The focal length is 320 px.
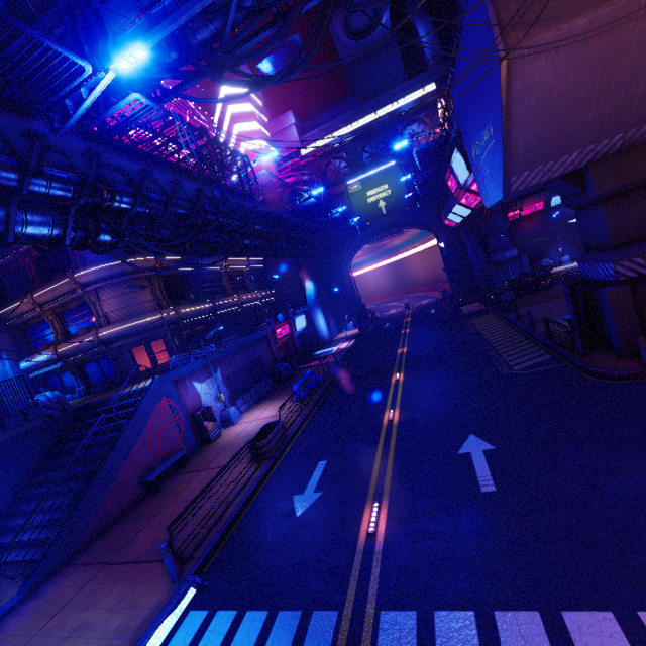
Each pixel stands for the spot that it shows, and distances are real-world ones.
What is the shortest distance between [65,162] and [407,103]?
134ft

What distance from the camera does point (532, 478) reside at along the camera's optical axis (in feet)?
27.3

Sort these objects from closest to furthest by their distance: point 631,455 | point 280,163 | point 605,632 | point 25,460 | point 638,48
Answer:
point 605,632, point 631,455, point 638,48, point 25,460, point 280,163

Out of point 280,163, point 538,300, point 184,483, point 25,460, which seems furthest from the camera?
point 280,163

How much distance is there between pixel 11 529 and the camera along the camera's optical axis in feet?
46.3

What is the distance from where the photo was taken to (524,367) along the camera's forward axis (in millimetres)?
14922

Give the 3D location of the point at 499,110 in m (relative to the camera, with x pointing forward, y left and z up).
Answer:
(10.68, -5.82, 7.03)

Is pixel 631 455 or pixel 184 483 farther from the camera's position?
pixel 184 483

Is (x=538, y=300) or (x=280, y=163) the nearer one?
(x=538, y=300)

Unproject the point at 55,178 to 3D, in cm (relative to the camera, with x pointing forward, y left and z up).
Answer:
(912, 756, 409)

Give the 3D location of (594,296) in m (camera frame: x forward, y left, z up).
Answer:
(13.55, -11.37, 1.12)

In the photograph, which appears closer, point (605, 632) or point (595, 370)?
point (605, 632)

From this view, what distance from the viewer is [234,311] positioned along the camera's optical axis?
36.2 metres

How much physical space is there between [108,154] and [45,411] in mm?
16136

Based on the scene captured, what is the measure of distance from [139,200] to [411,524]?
13434 mm

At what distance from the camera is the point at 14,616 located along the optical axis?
9570 mm

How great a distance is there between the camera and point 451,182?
74.2 ft

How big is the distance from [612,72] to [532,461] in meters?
11.9

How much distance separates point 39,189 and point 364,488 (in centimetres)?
1281

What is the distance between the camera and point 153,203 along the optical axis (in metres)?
12.6

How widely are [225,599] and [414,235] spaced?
180 feet

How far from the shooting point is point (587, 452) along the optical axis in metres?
8.58

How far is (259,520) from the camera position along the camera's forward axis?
10445 millimetres
